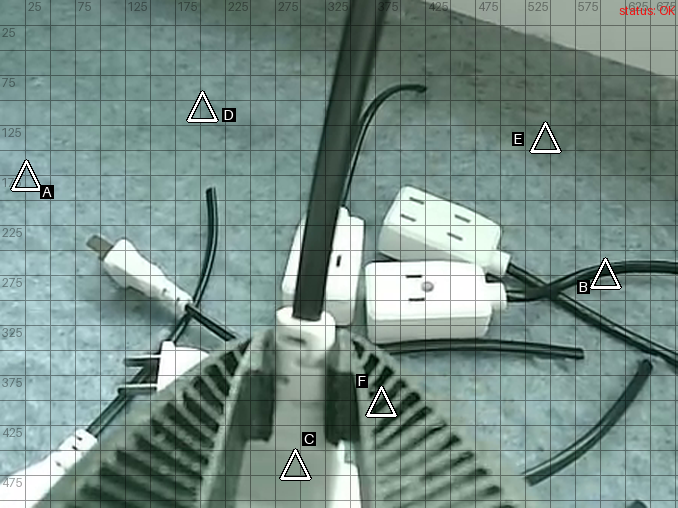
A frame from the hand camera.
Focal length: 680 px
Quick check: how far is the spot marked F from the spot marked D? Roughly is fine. 31 cm
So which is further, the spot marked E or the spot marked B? The spot marked E
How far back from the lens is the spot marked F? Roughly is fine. 10 cm
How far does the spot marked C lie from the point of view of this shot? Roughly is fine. 12 cm
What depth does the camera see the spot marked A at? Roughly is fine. 35 cm
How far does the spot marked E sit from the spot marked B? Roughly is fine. 10 cm
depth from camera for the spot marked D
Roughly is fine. 38 cm
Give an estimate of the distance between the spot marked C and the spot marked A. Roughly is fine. 28 cm
